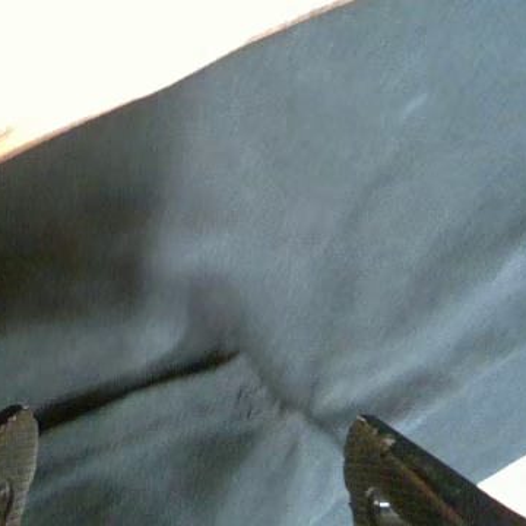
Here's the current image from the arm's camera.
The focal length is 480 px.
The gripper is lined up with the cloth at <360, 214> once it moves 0.059m right and 0.014m up.
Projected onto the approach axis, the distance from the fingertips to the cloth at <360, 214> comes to 0.088m.
